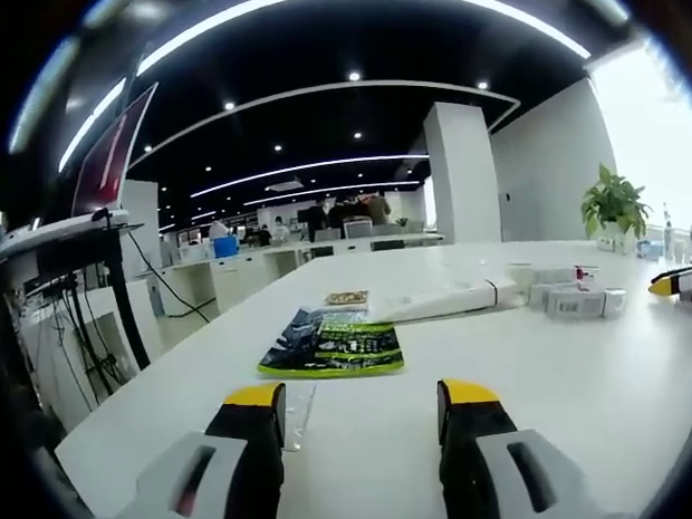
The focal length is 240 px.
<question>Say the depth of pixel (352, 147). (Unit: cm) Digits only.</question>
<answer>399</answer>
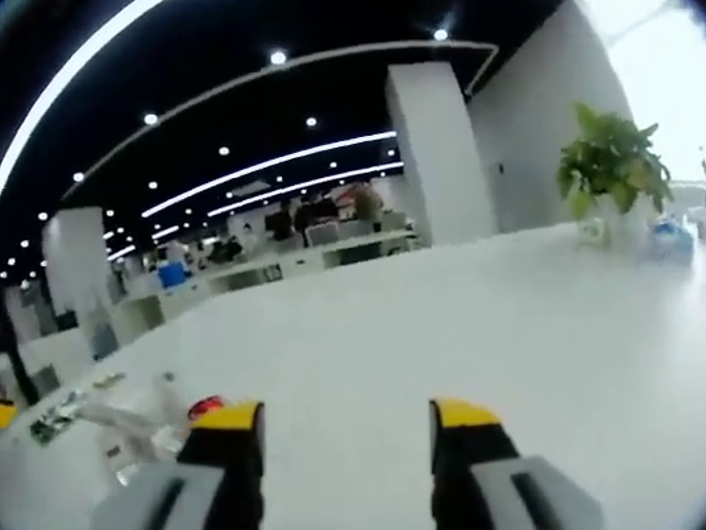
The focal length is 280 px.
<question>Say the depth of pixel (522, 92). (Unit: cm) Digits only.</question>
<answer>197</answer>
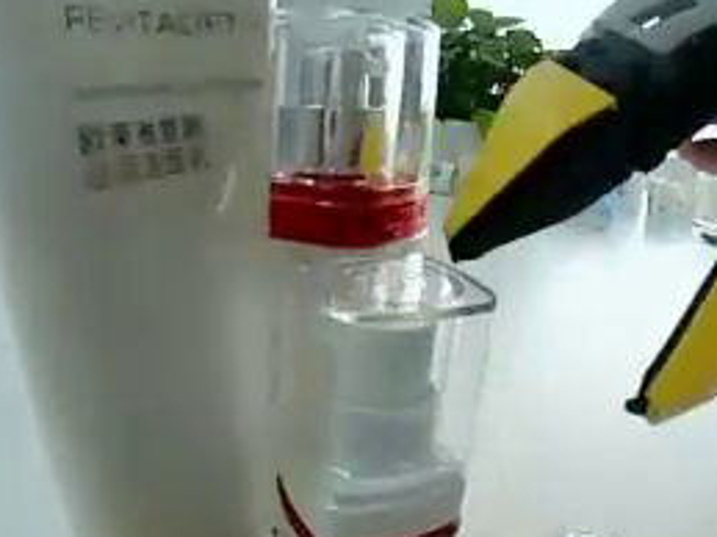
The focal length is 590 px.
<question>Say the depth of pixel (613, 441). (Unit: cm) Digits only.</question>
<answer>27</answer>
